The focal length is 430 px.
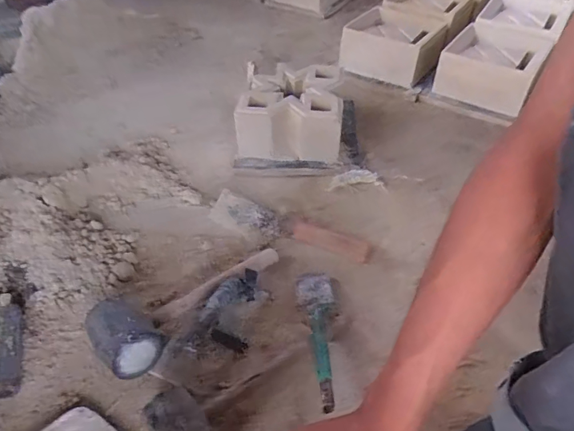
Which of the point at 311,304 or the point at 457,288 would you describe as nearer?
the point at 457,288

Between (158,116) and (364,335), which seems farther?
(158,116)

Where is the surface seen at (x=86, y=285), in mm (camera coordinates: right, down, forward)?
(-298, 104, 646)

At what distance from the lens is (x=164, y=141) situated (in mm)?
917

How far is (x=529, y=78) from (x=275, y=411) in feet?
2.971

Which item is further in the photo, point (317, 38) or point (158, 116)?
point (317, 38)

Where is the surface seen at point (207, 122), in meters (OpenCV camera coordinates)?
(-0.174, -0.205, 0.955)

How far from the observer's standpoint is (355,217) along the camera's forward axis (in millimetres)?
782

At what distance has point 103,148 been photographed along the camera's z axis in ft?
2.814

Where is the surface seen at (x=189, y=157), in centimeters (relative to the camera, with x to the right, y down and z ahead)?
(-20.2, -12.0, 90.3)

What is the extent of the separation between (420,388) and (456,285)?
0.272ft

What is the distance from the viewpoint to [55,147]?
93.5 centimetres

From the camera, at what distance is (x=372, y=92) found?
1.062m

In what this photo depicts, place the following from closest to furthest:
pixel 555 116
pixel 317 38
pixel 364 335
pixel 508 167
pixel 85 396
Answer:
pixel 555 116, pixel 508 167, pixel 85 396, pixel 364 335, pixel 317 38

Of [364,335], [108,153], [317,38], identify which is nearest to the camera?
[364,335]

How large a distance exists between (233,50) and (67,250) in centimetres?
74.1

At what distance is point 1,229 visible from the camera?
0.722 meters

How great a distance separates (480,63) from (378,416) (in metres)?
0.937

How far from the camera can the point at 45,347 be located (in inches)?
22.75

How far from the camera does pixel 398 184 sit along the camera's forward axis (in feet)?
2.754

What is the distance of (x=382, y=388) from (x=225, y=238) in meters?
0.444

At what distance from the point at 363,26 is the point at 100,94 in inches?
26.51

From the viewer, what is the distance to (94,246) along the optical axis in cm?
69.0
